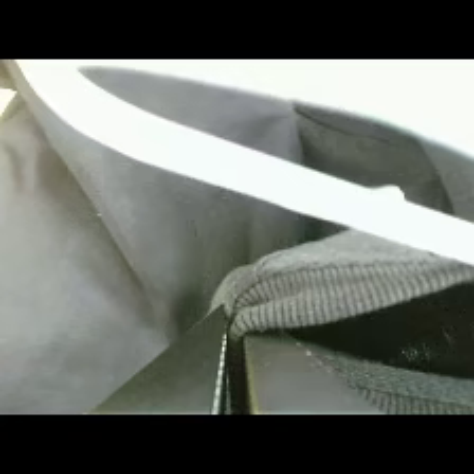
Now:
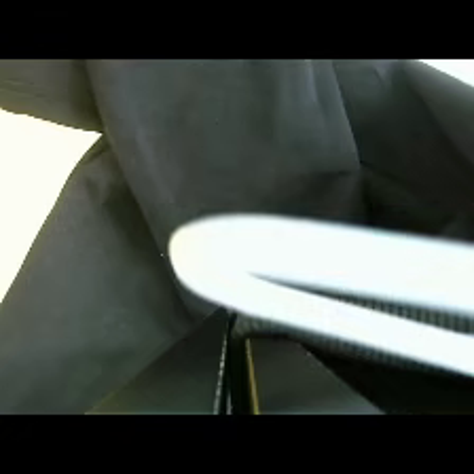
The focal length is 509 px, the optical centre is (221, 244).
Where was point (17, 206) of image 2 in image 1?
out of view
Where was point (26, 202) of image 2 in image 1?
out of view
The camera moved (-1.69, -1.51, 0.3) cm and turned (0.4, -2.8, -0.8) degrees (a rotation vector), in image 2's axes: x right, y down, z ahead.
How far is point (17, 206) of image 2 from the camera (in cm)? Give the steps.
In image 1: out of view, so can't triangulate
Depth ≈ 26.9 cm
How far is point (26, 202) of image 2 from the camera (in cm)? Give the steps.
In image 1: out of view, so can't triangulate
Depth ≈ 27.0 cm
